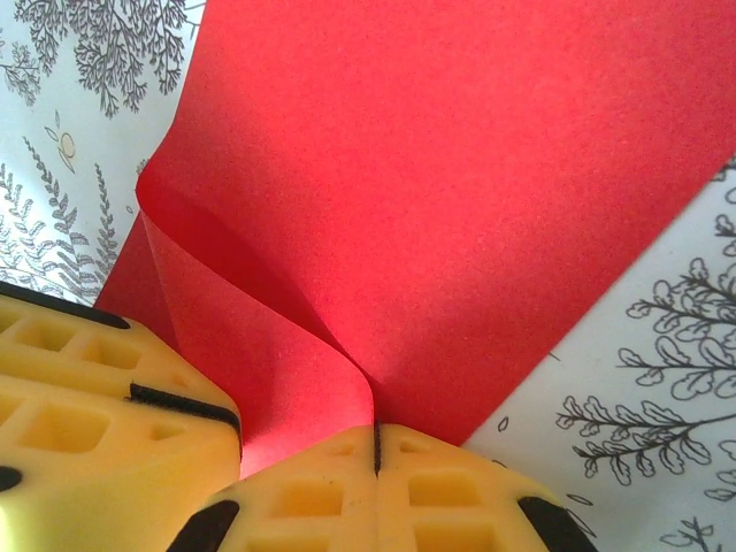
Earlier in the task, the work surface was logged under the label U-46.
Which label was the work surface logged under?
U-46
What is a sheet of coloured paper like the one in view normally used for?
It is normally used for crafts, such as folding, cutting or making cards.
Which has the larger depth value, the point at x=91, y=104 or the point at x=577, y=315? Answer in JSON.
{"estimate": "point at x=91, y=104"}
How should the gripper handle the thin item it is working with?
Pinch it gently by the edge and move slowly so it doesn't tear or crease.
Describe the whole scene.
A red sheet, apparently paper, lies on a white surface printed with dark outlines of leaves and branches. Yellow gripper fingers with black parts reach in from the bottom and left, and the sheet is bent into a raised fold near them.
